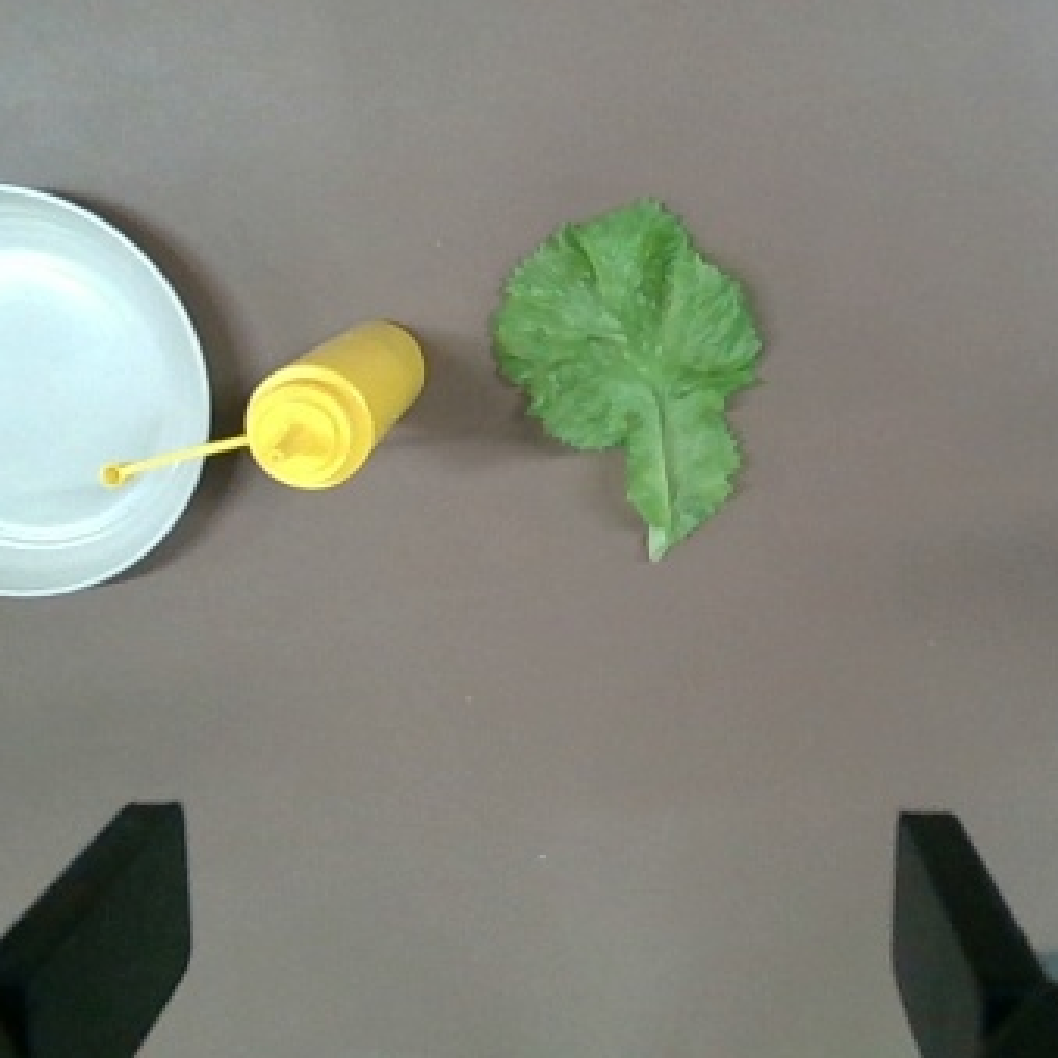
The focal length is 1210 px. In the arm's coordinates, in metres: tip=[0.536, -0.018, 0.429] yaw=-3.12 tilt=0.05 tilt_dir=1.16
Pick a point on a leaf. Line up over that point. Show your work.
Leaf: at (628, 335)
Going straight down, the gripper lands at: (616, 392)
Offset right in the image ≈ 0.006 m
Offset up in the image ≈ 0.026 m
Image right, in the arm's axes = (cos(yaw), sin(yaw)) = (cos(-3.12), sin(-3.12)) = (-1.000, -0.022)
Image up, in the arm's axes = (-sin(yaw), cos(yaw)) = (0.022, -1.000)
Move = offset right × image right + offset up × image up = 0.006 × (-1.000, -0.022) + 0.026 × (0.022, -1.000) = (-0.005, -0.026) m
Target = tip + move = (0.536, -0.018) + (-0.005, -0.026) = (0.531, -0.044) m
Distance to move = √((-0.005)² + (-0.026)²) = 0.026 m
Lined up already (within 0.02 m)? 0.026 ≥ 0.02, so no
